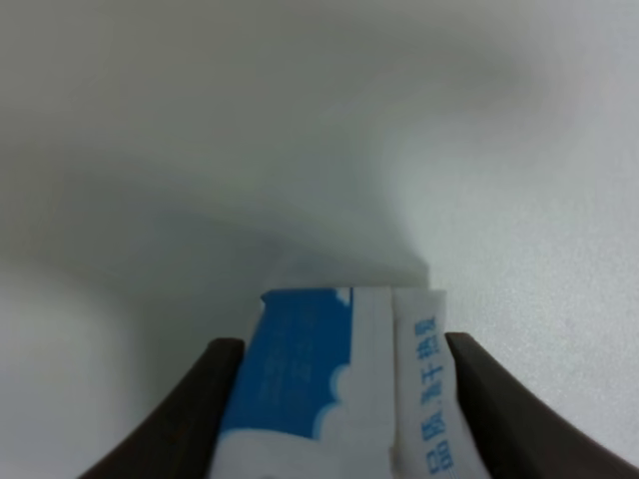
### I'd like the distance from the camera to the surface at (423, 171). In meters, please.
Roughly 0.119 m from the viewpoint.

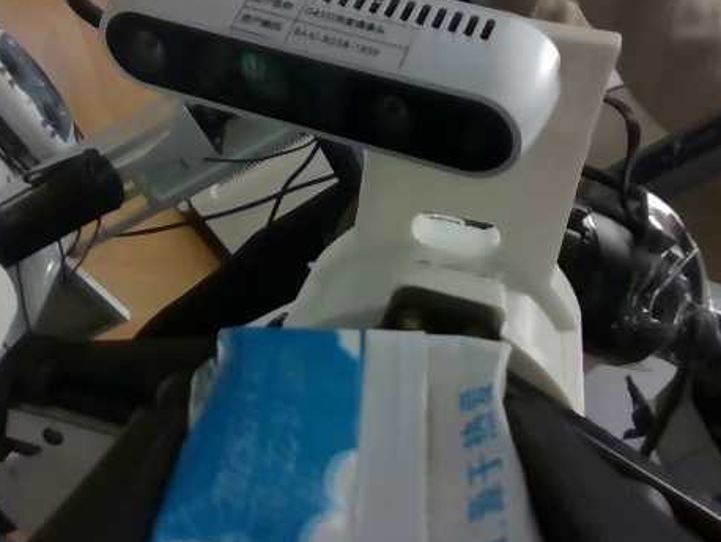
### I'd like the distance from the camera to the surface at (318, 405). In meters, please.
Roughly 0.104 m from the viewpoint.

